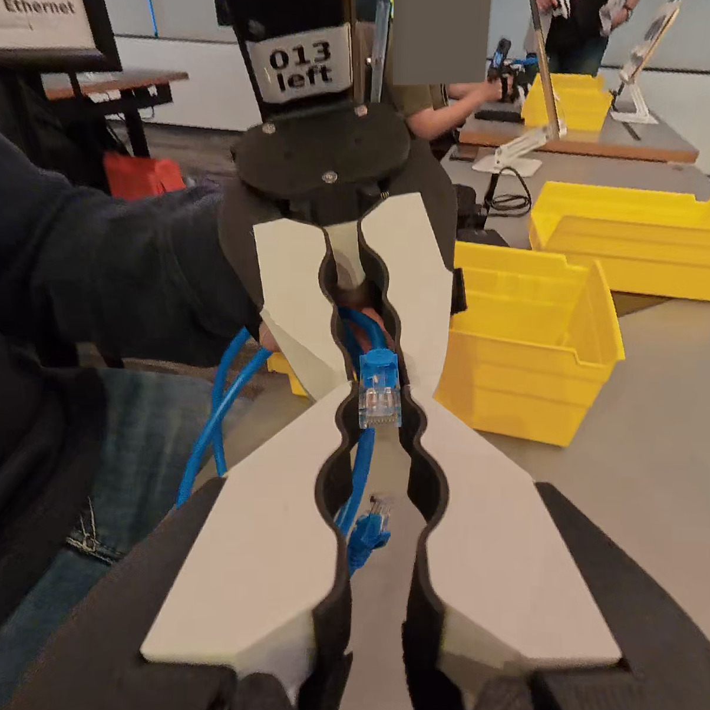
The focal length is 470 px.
the point at column 647, row 481 distance from lens = 375 mm
camera-nearest of the point at column 323, row 249 and the point at column 626, row 177 = the point at column 323, row 249
closer: the point at column 323, row 350 or the point at column 129, row 264 = the point at column 323, row 350
the point at column 188, row 110 distance to camera = 5114 mm
distance the point at column 188, row 110 to the point at column 323, row 350 = 5648 mm
Euclidean the point at column 299, row 103–the point at column 323, row 249 = 75 mm
